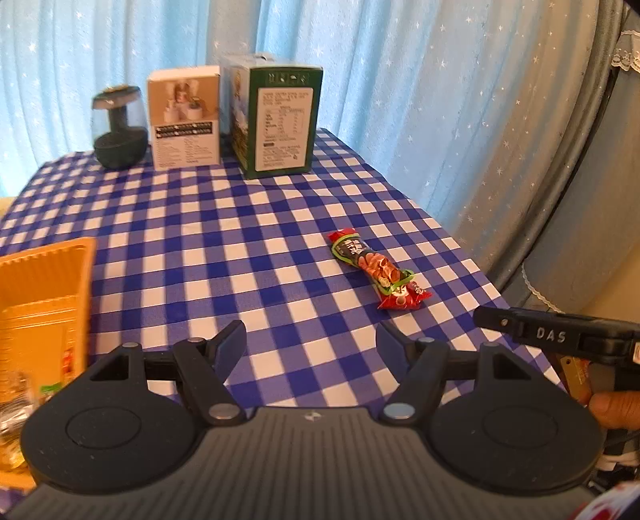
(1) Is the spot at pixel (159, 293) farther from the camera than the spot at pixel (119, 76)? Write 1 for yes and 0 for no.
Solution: 0
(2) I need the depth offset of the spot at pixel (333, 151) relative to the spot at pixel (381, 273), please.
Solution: Roughly 32.5 centimetres.
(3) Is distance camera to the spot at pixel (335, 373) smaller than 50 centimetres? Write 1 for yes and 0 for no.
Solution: 1
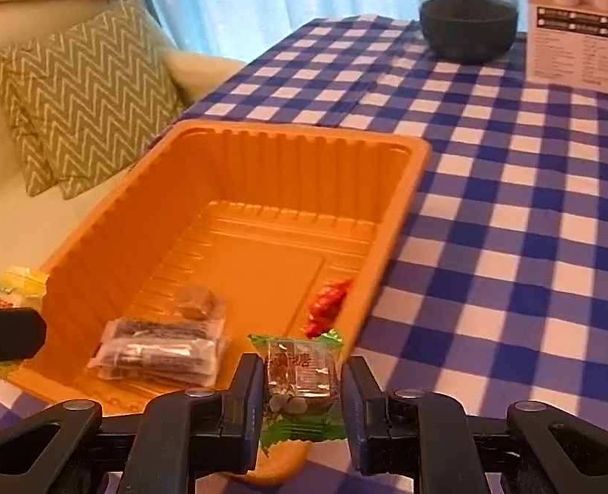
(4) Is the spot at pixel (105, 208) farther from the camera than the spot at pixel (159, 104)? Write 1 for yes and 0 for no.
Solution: 0
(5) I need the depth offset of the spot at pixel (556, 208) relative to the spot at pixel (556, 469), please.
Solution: Roughly 34.4 centimetres.
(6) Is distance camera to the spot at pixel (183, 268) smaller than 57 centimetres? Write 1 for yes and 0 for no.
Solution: 1
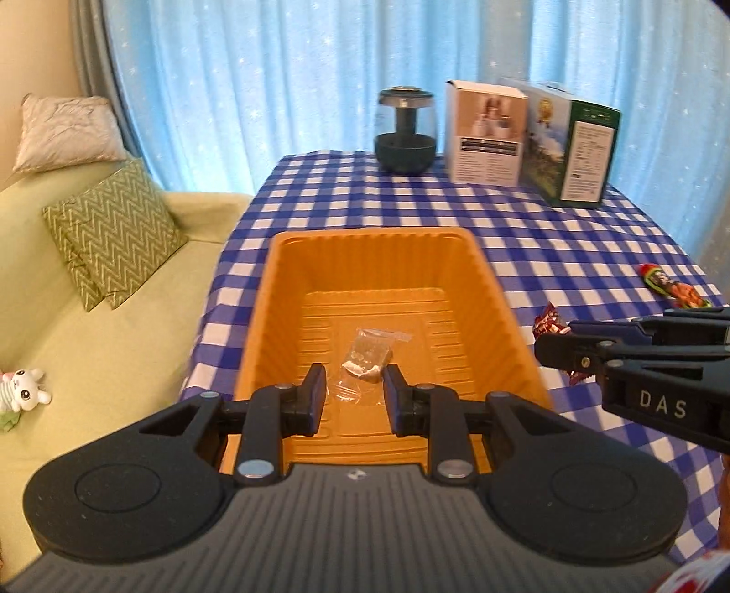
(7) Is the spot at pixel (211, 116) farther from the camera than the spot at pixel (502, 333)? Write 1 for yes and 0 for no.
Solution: 1
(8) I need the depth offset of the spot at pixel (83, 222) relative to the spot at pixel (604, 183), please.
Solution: Roughly 27.7 centimetres.
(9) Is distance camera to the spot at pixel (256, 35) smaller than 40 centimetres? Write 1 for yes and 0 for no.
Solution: 0
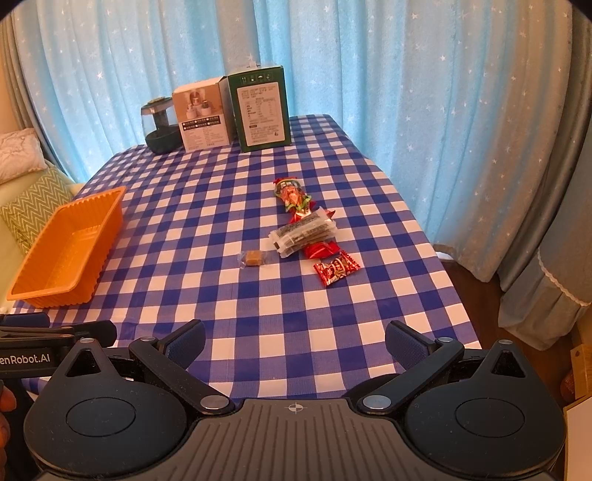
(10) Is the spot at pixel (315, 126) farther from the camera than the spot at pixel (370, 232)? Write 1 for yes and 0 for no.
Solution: 1
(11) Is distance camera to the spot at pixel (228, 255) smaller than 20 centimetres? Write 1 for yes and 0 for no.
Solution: 0
